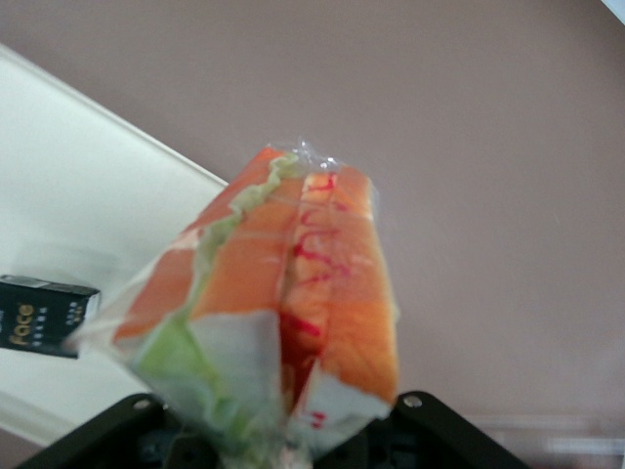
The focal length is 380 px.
(1) Range to the sandwich at pixel <273, 314>? Measure in mm.
Solution: Approximately 100 millimetres
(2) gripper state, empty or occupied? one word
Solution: Occupied
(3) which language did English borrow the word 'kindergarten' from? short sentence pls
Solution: English borrowed 'kindergarten' from German.
(4) Of the surface at <292, 178> and the point at pixel <89, 194>, which has the smaller depth?
Solution: The surface at <292, 178>
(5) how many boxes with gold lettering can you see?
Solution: There is one box with gold lettering.
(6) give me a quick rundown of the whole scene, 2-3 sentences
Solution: A black gripper at the bottom edge has a sandwich in clear plastic between its jaws, with lettuce and red sauce showing. On the left, a small black box with gold lettering sits on a white surface. The rest of the background is a plain greyish-brown surface.
